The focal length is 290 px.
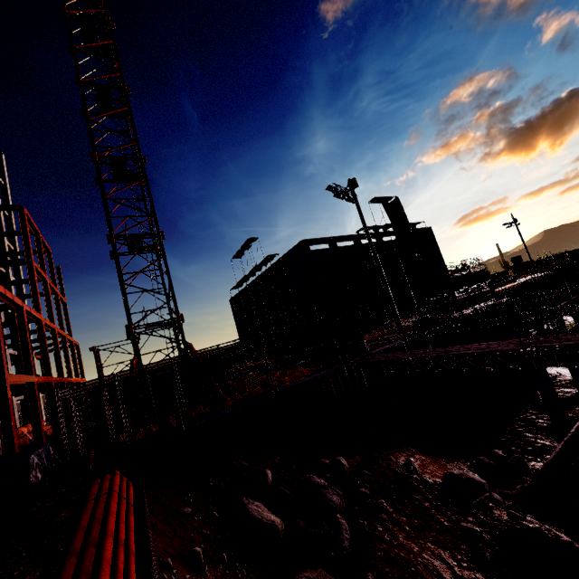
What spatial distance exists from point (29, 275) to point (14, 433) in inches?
481

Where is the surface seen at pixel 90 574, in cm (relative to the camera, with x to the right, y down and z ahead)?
(-188, 269, 273)

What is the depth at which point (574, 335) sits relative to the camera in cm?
800

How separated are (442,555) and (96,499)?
30.1ft

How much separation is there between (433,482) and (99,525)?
12.1 metres

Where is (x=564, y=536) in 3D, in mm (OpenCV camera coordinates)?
(8326, 7479, 8750)

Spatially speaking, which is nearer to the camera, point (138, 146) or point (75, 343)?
point (138, 146)

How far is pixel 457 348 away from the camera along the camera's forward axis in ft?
34.7

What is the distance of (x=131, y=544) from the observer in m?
3.50

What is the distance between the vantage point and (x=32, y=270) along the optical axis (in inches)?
763

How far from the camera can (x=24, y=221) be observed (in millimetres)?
19906

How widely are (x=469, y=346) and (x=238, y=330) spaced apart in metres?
46.9

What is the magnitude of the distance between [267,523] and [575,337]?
9490 mm

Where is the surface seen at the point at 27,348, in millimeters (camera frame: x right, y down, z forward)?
(-13726, 3105, 15172)

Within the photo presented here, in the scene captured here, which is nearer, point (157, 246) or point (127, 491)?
point (127, 491)

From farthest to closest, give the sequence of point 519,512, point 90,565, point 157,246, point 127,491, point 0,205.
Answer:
point 0,205 → point 157,246 → point 519,512 → point 127,491 → point 90,565

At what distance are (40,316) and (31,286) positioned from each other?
2332mm

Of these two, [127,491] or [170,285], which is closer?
[127,491]

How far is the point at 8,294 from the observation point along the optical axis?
13.6 metres

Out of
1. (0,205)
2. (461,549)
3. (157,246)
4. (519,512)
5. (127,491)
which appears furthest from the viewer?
(0,205)

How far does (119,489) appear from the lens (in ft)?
16.1

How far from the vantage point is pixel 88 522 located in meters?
3.77

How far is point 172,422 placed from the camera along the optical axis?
40.6 ft
